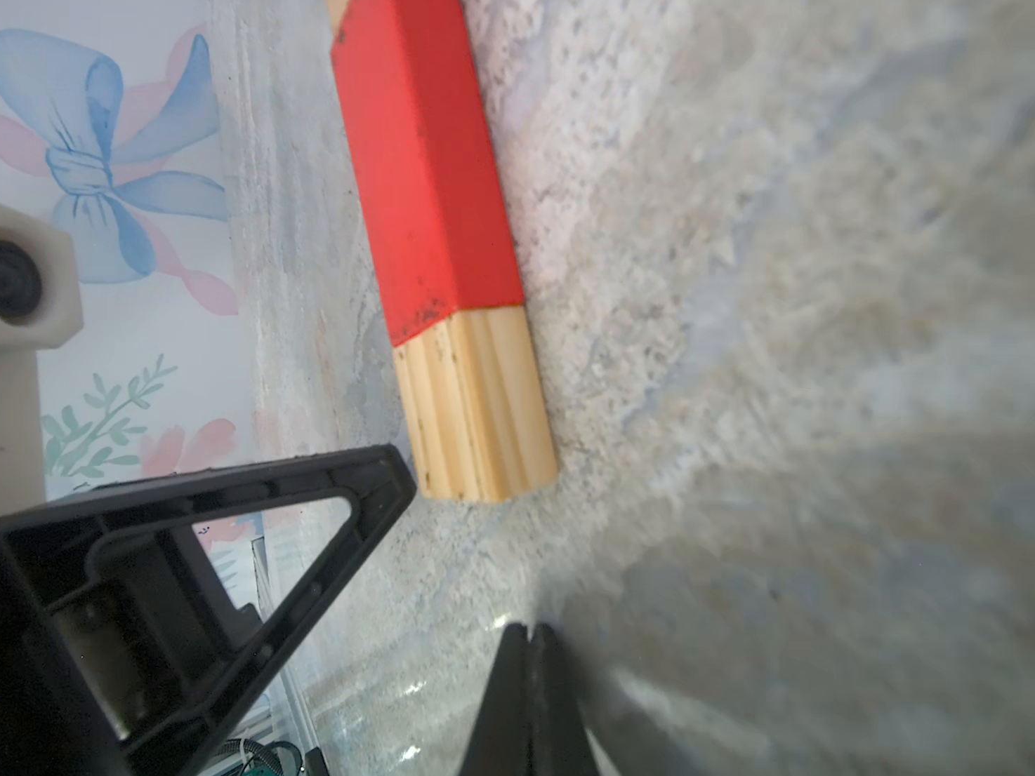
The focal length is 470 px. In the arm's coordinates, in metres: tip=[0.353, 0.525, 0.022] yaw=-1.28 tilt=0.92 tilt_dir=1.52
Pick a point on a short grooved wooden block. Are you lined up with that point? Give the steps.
Short grooved wooden block: at (476, 405)
Spot straight below the gripper: (545, 645)
Error right in the image ~ 0.001 m
Error up in the image ~ 0.049 m
Image right, in the arm's axes = (cos(yaw), sin(yaw)) = (cos(-1.28), sin(-1.28)) = (0.287, -0.958)
Image up, in the arm's axes = (-sin(yaw), cos(yaw)) = (0.958, 0.287)
Move = error right * image right + error up * image up = 0.001 * (0.287, -0.958) + 0.049 * (0.958, 0.287) = (0.047, 0.013) m
Target = tip + move = (0.353, 0.525) + (0.047, 0.013) = (0.400, 0.538) m
Length of the move = sqrt(0.047**2 + 0.013**2) = 0.049 m
Lined up (within 0.02 m)? 0.049 >= 0.02, so no
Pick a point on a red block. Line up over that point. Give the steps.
Red block: at (426, 157)
Spot straight below the gripper: (545, 645)
Error right in the image ~ -0.009 m
Error up in the image ~ 0.086 m
Image right, in the arm's axes = (cos(yaw), sin(yaw)) = (cos(-1.28), sin(-1.28)) = (0.287, -0.958)
Image up, in the arm's axes = (-sin(yaw), cos(yaw)) = (0.958, 0.287)
Move = error right * image right + error up * image up = -0.009 * (0.287, -0.958) + 0.086 * (0.958, 0.287) = (0.080, 0.033) m
Target = tip + move = (0.353, 0.525) + (0.080, 0.033) = (0.433, 0.558) m
Length of the move = sqrt(0.080**2 + 0.033**2) = 0.087 m
Already lined up (within 0.02 m)? 0.087 >= 0.02, so no
